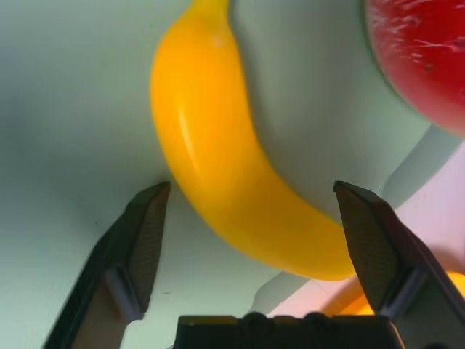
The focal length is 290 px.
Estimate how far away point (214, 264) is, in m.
0.151
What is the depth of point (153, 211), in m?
0.105
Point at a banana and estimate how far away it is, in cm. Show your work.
Position in the image: (223, 172)
Endpoints: (170, 27), (293, 272)
Size in pixels = sqrt((293 - 170)^2 + (272 - 27)^2) = 274 px
Physical size ≈ 12.0 cm
Depth = focal length * physical size / size in pixels = 290 * 12.0 / 274 = 12.7 cm
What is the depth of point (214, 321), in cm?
6.5
